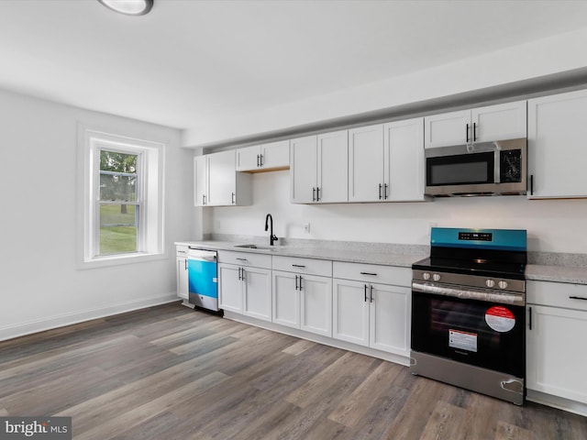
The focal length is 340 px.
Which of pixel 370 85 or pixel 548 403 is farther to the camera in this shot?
pixel 370 85

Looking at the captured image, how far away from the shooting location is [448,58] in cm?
276

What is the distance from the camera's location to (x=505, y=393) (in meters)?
2.35

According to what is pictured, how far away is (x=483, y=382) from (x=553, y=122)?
1.95 m

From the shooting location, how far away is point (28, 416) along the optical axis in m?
2.20

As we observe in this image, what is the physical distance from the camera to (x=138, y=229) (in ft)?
16.2

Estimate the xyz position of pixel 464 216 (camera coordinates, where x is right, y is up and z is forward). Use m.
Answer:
(1.57, 0.03, 3.12)

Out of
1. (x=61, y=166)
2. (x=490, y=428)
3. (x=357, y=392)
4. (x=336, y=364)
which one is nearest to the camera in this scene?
(x=490, y=428)

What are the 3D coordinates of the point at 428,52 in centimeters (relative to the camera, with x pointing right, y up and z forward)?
(106, 132, 267)

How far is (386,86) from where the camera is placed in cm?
320

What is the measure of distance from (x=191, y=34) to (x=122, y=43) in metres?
0.56

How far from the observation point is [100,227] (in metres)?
4.46

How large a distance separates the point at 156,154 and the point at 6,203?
6.17ft

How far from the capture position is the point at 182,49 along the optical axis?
2650 millimetres

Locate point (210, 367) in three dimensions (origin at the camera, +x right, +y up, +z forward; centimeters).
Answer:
(-71, -126, 291)

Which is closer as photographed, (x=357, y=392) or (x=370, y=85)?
(x=357, y=392)

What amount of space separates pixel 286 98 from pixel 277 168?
825 millimetres

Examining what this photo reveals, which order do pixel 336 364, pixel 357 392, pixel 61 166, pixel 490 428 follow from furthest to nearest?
pixel 61 166, pixel 336 364, pixel 357 392, pixel 490 428

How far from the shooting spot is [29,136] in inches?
143

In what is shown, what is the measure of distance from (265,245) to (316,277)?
138 cm

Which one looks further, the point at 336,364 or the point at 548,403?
the point at 336,364

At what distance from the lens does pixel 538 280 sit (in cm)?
228

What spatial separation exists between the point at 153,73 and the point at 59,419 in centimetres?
278
